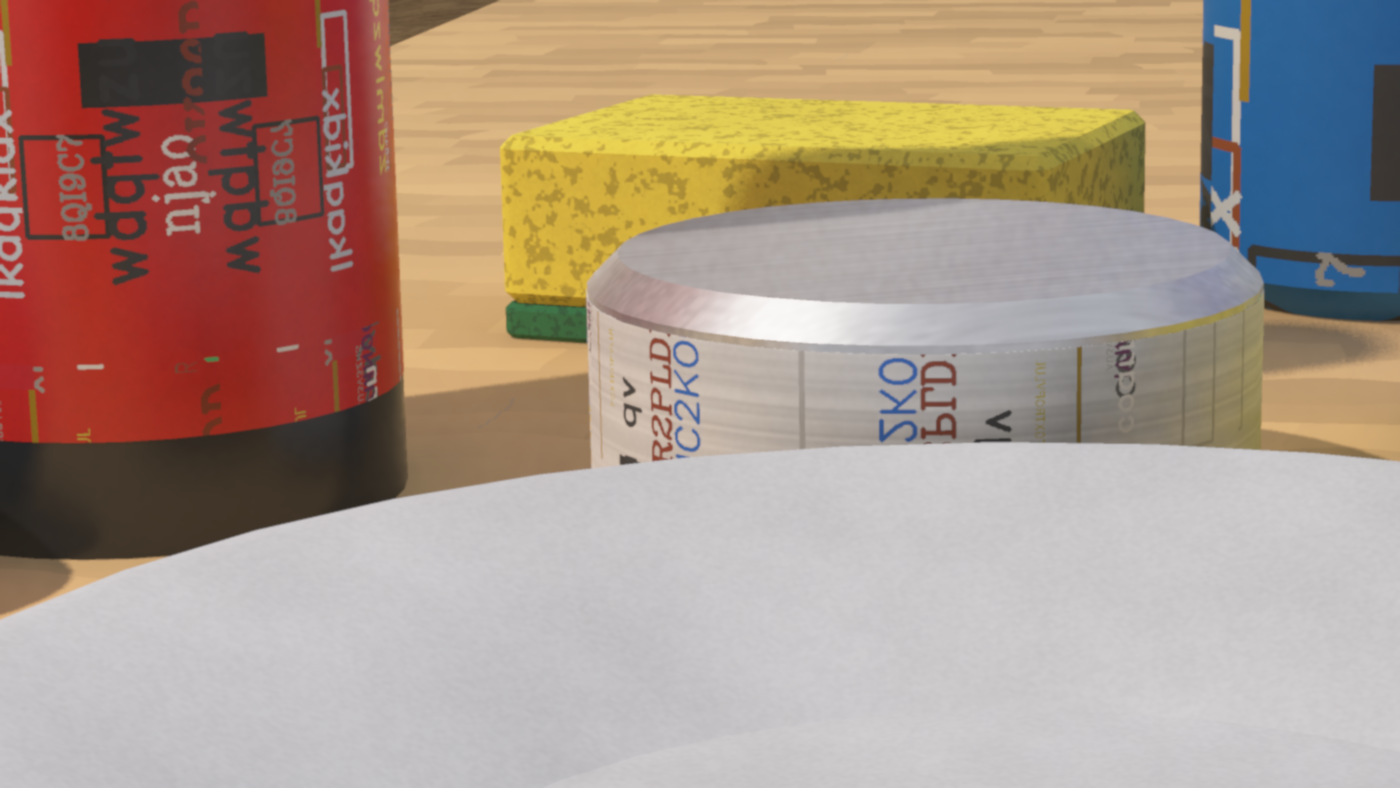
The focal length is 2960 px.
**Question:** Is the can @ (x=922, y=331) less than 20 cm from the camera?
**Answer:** No

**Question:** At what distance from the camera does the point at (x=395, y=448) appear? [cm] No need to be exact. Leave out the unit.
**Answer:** 39

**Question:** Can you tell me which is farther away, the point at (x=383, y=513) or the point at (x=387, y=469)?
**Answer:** point at (x=387, y=469)

